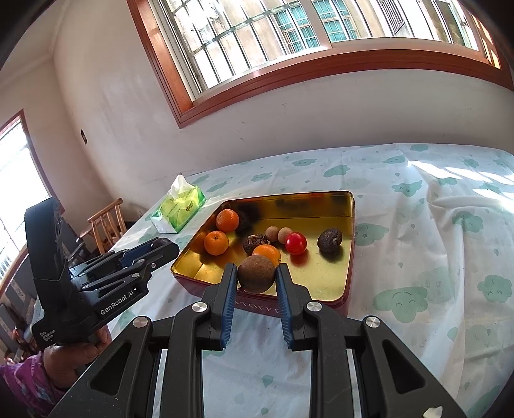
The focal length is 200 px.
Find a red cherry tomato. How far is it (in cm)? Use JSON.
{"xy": [297, 243], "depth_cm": 25.8}
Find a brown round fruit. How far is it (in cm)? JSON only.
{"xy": [256, 272], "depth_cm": 11.4}
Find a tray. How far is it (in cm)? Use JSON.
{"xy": [309, 213], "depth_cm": 31.7}
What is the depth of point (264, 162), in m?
0.62
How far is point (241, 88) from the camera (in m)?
0.63
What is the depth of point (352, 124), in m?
0.54
